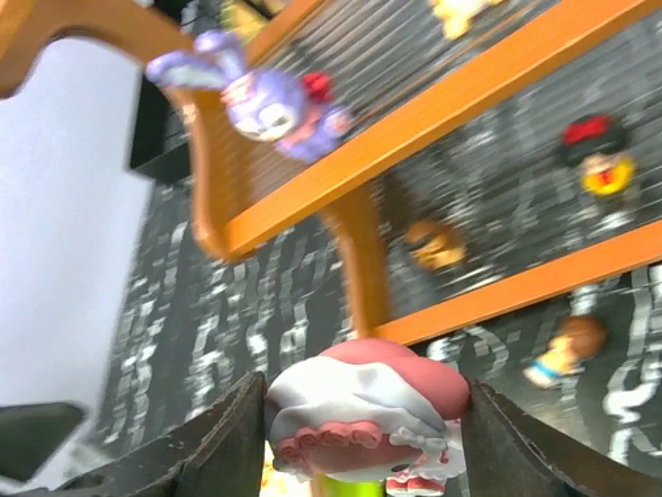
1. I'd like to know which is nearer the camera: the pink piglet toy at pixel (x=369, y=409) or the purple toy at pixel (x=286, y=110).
the pink piglet toy
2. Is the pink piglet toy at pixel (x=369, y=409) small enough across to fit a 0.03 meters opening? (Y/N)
N
